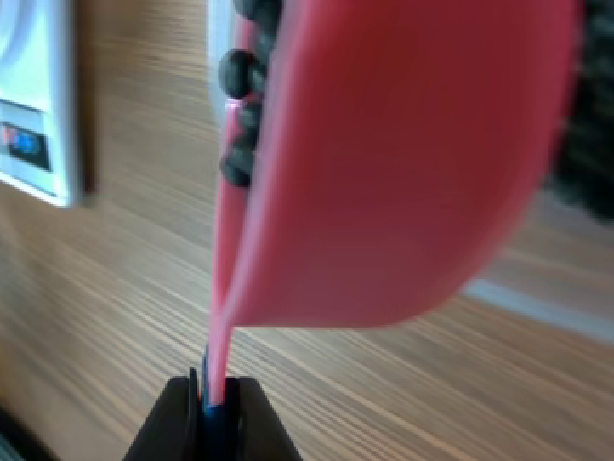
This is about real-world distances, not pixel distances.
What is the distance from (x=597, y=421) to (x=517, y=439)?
28 millimetres

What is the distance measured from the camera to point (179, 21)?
0.813 feet

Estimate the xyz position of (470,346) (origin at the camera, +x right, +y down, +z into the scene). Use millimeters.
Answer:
(57, 41, 211)

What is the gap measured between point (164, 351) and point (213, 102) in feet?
0.51

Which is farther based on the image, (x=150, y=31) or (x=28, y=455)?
(x=28, y=455)

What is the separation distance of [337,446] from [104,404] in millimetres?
201

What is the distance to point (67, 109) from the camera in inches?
11.63

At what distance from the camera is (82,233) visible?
342 mm

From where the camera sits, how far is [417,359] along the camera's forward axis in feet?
0.74

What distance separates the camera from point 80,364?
389mm

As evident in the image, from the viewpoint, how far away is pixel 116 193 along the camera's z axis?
31.0cm

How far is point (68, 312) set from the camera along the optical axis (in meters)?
0.38

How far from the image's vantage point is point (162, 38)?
25.6 centimetres

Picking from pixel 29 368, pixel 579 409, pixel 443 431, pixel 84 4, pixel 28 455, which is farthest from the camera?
pixel 28 455

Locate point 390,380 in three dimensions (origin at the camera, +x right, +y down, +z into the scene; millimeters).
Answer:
(32, 60, 235)

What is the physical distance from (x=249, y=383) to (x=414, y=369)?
0.487 feet

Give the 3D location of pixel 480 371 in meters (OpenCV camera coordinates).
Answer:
(0.060, 0.050, 0.211)

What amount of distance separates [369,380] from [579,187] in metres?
0.13

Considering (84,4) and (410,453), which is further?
(84,4)

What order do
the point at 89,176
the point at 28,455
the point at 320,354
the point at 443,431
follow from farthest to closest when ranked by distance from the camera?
1. the point at 28,455
2. the point at 89,176
3. the point at 320,354
4. the point at 443,431

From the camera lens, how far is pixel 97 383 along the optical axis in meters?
0.38

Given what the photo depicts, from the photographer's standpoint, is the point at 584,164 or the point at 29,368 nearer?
the point at 584,164

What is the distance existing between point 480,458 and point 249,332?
0.369 ft
